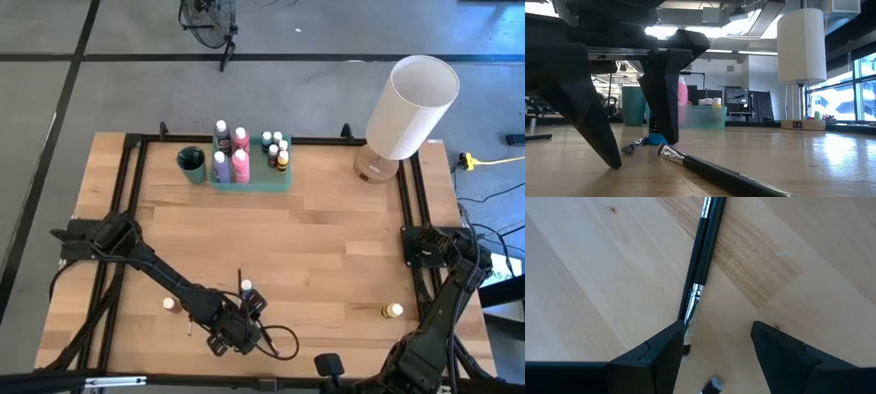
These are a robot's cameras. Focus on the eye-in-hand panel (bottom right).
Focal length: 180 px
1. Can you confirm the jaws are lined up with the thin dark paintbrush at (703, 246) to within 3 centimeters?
No.
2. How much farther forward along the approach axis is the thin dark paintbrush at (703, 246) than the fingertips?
0.017 meters.
